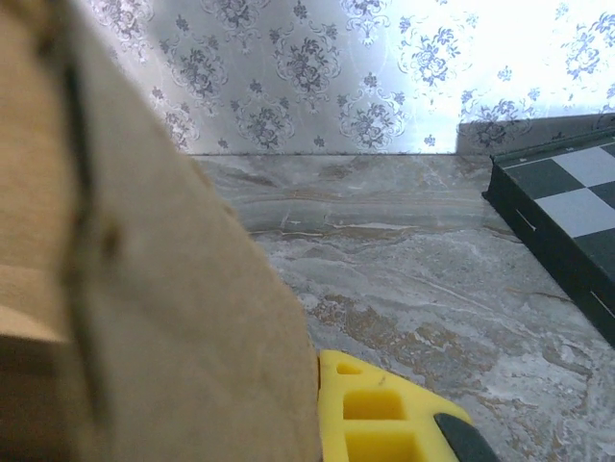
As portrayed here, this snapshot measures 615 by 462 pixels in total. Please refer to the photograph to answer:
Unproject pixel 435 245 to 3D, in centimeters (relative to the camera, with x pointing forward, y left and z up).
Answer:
(30.0, -10.2, -1.2)

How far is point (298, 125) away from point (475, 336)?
271mm

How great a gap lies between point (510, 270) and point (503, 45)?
187 millimetres

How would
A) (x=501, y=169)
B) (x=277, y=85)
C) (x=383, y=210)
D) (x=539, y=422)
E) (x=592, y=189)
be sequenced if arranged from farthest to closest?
(x=277, y=85) > (x=383, y=210) > (x=501, y=169) > (x=592, y=189) > (x=539, y=422)

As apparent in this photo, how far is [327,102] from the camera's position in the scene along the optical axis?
1.238 ft

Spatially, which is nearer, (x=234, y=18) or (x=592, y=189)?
(x=592, y=189)

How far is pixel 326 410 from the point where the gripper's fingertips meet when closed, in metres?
0.03

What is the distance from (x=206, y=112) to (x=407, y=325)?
312 mm

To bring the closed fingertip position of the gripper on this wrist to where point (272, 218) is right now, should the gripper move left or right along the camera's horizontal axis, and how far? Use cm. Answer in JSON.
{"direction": "left", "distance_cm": 3.5}

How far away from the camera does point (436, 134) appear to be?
1.232 ft

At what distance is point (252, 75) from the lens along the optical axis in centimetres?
37.4

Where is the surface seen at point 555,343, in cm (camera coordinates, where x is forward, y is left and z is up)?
(23.0, -15.3, -6.9)

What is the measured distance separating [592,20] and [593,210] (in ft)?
0.50

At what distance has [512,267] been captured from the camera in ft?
0.90

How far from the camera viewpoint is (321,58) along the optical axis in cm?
34.7

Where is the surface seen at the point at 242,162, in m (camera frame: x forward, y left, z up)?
(0.431, 0.076, 0.079)

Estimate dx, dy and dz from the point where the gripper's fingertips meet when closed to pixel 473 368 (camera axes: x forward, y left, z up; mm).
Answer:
(133, -99, -48)

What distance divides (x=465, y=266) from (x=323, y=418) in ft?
0.81

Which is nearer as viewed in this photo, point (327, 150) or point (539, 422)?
point (539, 422)

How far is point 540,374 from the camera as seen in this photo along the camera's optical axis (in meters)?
0.22

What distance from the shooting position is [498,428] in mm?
202

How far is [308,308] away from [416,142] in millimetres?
216

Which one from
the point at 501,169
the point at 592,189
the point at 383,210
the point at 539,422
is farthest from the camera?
the point at 383,210

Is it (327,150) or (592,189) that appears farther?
(327,150)

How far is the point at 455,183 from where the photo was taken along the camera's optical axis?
1.152 ft

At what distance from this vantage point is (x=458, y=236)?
0.30m

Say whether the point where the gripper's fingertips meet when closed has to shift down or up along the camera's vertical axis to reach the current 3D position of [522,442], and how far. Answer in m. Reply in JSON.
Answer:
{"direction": "down", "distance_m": 0.075}
